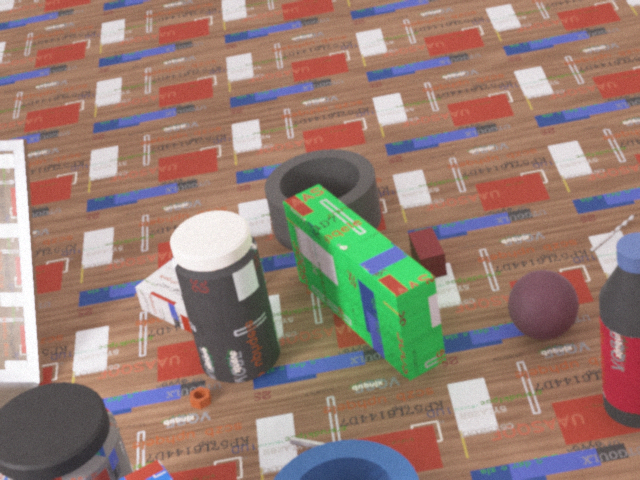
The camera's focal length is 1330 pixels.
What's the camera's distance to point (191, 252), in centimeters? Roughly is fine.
That's 103 centimeters.
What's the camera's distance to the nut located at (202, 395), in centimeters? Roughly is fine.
That's 109 centimeters.
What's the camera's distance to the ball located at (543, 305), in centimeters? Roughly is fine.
That's 105 centimeters.
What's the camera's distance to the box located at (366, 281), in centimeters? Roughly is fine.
That's 106 centimeters.
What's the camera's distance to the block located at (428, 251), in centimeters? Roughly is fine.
That's 116 centimeters.
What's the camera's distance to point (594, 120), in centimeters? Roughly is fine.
That's 133 centimeters.
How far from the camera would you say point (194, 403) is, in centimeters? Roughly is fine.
The camera is 108 centimeters from point (194, 403).
